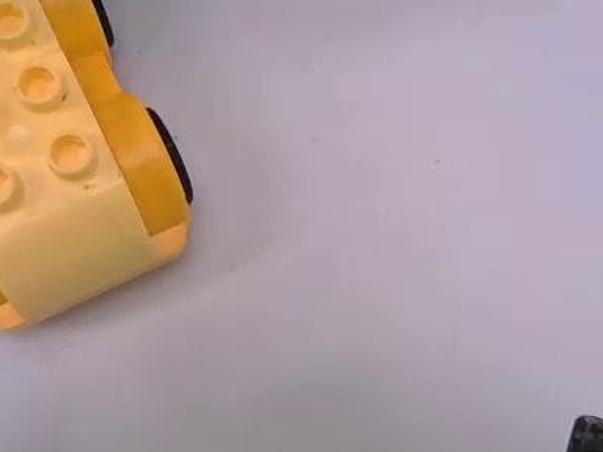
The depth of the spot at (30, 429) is 6 inches.
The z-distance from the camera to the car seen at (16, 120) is 5 inches.
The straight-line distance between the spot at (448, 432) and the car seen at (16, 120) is 5 inches.
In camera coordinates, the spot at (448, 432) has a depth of 7 inches.
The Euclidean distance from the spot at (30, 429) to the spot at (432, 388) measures 4 inches.
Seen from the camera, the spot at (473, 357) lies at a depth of 7 inches.
